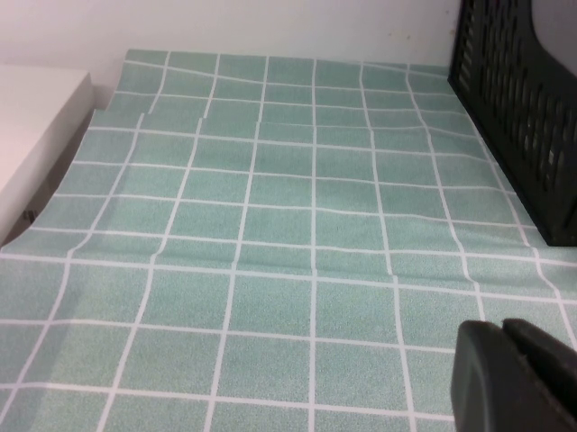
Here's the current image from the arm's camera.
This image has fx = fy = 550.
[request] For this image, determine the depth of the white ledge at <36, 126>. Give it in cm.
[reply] 44.5
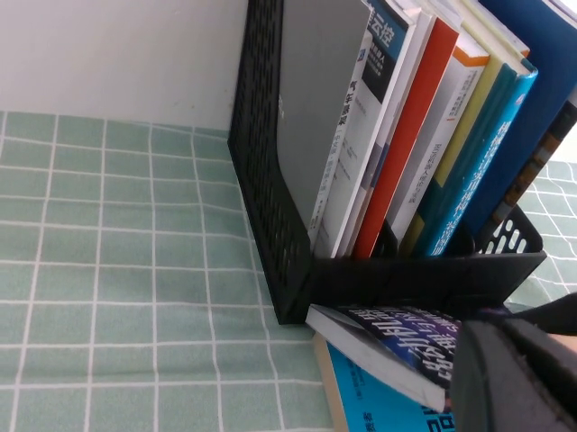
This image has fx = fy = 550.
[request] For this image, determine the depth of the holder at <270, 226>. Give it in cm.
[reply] 53.2
